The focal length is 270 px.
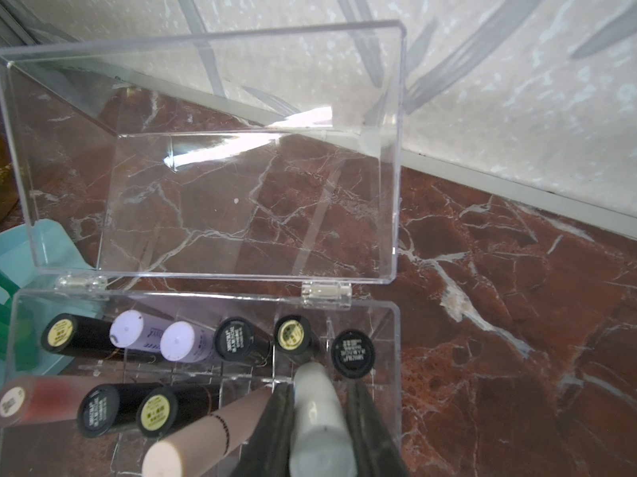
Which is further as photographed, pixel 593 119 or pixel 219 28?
pixel 219 28

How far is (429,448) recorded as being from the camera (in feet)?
0.553

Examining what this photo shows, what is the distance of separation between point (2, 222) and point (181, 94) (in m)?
0.224

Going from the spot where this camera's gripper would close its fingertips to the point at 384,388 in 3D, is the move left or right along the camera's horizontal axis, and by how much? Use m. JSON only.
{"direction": "right", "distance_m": 0.045}

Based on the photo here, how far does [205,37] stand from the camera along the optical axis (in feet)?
0.928

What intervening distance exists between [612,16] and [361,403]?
243 millimetres

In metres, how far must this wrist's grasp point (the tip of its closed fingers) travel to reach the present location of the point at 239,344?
0.052

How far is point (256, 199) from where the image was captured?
258 millimetres

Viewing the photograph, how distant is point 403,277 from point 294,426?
0.521ft

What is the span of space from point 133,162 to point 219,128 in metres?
0.098

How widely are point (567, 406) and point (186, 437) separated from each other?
223 millimetres

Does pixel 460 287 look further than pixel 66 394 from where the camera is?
Yes

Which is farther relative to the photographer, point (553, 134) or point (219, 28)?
point (219, 28)

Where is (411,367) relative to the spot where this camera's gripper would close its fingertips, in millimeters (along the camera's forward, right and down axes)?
(93, 64, 33)

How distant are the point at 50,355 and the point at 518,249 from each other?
1.236ft

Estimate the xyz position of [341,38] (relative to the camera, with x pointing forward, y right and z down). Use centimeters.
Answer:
(23.4, 2.0, -16.2)

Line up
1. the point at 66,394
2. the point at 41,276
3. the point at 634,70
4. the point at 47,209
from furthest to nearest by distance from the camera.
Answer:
the point at 47,209, the point at 41,276, the point at 634,70, the point at 66,394

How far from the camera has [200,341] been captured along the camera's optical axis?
0.133m

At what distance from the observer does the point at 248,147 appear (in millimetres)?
287

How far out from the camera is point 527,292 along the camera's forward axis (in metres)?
0.202

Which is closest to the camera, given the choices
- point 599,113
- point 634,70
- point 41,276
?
point 634,70

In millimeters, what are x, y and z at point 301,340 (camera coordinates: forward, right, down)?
(124, -8, 44)

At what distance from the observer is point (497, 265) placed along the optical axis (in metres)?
0.212

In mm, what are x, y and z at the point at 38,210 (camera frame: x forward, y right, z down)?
(277, -290, -27)

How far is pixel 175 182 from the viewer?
0.905 feet

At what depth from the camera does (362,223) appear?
9.35 inches

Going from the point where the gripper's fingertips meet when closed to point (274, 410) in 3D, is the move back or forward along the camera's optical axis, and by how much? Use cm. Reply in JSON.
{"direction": "back", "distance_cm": 1.7}
